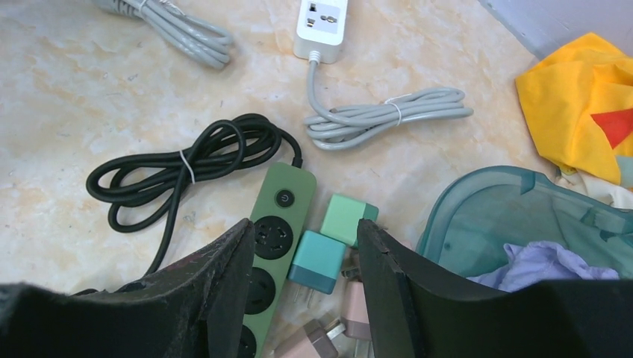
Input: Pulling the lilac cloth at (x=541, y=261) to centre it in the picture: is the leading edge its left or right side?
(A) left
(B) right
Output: (A)
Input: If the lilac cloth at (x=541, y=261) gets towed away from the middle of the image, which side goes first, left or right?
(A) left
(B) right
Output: (B)
